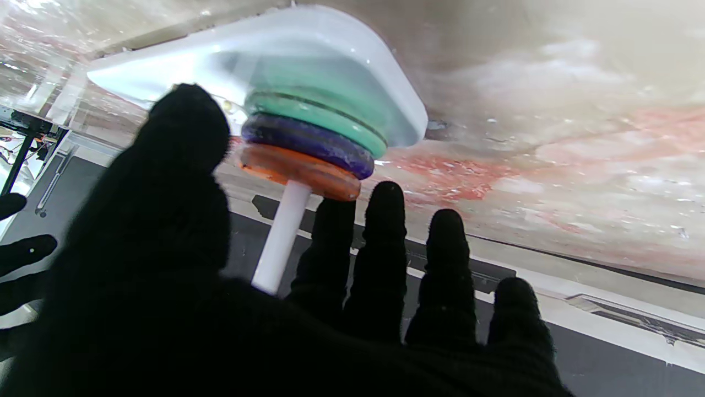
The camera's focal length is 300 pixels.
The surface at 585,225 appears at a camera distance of 24.8 cm.
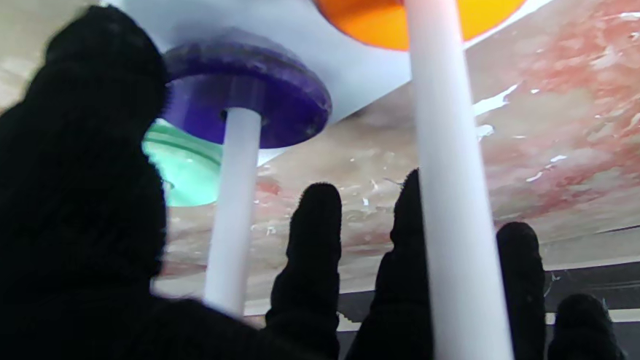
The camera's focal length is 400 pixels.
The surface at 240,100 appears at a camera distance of 12.5 cm.
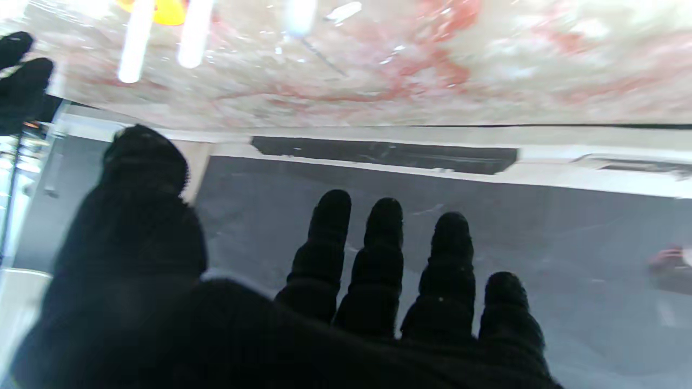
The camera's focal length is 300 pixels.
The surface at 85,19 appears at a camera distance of 26.4 cm.
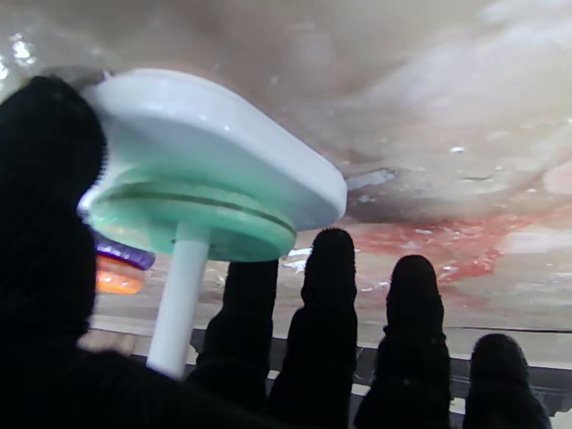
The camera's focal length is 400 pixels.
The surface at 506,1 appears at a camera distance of 6.8 cm.
